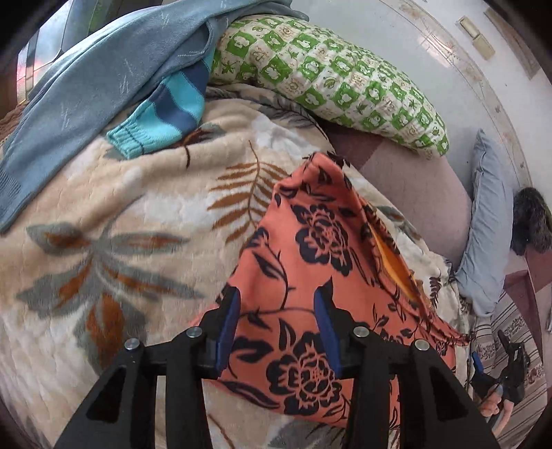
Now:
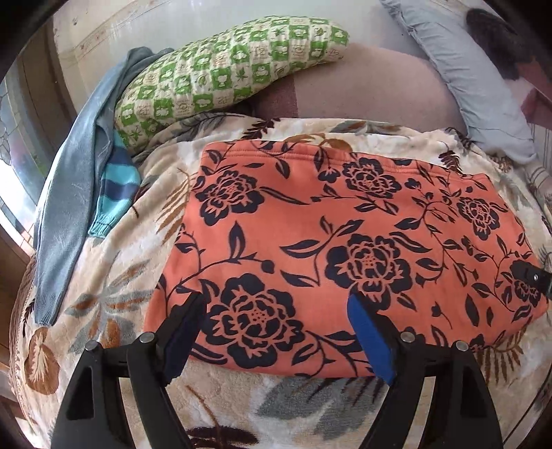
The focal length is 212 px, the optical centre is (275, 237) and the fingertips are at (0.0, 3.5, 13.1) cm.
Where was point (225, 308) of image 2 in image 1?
[294, 359]
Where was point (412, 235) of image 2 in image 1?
[406, 341]
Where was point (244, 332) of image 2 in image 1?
[303, 386]
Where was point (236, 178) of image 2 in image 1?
[332, 222]
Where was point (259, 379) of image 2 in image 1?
[279, 418]
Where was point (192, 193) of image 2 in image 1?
[283, 199]
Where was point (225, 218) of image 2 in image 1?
[323, 265]
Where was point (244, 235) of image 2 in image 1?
[332, 296]
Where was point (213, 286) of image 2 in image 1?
[292, 334]
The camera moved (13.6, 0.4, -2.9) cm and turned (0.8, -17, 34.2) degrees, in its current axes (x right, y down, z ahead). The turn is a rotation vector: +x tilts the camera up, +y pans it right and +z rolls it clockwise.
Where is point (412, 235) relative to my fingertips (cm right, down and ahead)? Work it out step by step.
In image 1: (406, 341)
Lens distortion: too large to triangulate
Depth ≈ 17.2 cm
Right of the camera ≈ 13.1 cm
Down from the camera ≈ -0.2 cm
Offset = (right, down, depth) − fingertips = (13.1, -0.2, 17.2) − (0.0, 3.5, 13.1) = (13.1, -3.7, 4.1) cm
Between the fingers? no
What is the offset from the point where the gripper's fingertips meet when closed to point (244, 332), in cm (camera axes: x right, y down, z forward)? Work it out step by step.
In image 1: (303, 386)
Lens distortion: too large to triangulate
Depth ≈ 13.7 cm
Right of the camera ≈ -2.2 cm
Down from the camera ≈ 6.7 cm
Offset = (right, down, depth) − fingertips = (-2.2, 6.7, 13.7) − (0.0, 3.5, 13.1) = (-2.2, 3.2, 0.6) cm
Between the fingers? no
